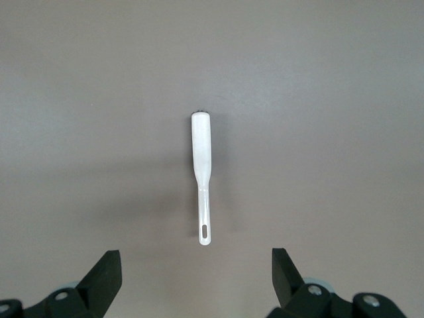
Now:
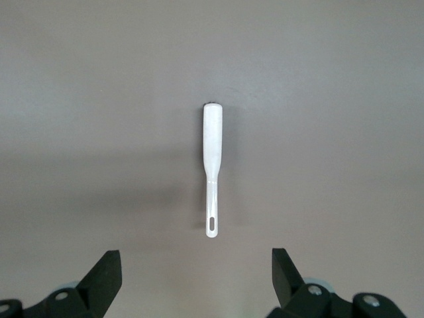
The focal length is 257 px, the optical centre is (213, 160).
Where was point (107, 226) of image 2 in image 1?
[103, 238]
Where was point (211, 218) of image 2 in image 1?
[204, 225]
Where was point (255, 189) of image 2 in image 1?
[247, 194]
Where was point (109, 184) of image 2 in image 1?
[103, 196]
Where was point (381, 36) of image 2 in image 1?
[365, 38]
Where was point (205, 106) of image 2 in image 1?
[193, 115]
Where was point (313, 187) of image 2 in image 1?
[305, 190]
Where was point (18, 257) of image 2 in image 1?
[17, 271]
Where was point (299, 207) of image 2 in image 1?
[293, 211]
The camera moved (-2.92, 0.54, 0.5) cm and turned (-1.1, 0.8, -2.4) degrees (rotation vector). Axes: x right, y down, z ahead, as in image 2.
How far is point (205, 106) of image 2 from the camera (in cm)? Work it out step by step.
In image 1: (193, 115)
Lens distortion: small
With the camera's turn undone = (193, 115) rotated by (1.1, -0.8, 2.4) degrees = (191, 109)
Parallax in x = 191 - 205 = -14 px
Pixels from centre = 191 - 213 = -22 px
Depth = (focal length × move right - pixels from centre × move ahead) / parallax = (257 × (-2.92) - (-22) × 0.5) / (-14) = (-750.44 - (-11)) / (-14) = -739.44 / (-14) = 52.8 cm
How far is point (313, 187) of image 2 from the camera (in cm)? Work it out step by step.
In image 1: (305, 190)
Lens distortion: small
With the camera's turn undone = (305, 190) rotated by (1.1, -0.8, 2.4) degrees = (300, 189)
Parallax in x = 300 - 313 = -13 px
Pixels from centre = 300 - 213 = 87 px
Depth = (focal length × move right - pixels from centre × move ahead) / parallax = (257 × (-2.92) - 87 × 0.5) / (-13) = (-750.44 - 43.5) / (-13) = -793.94 / (-13) = 61.1 cm
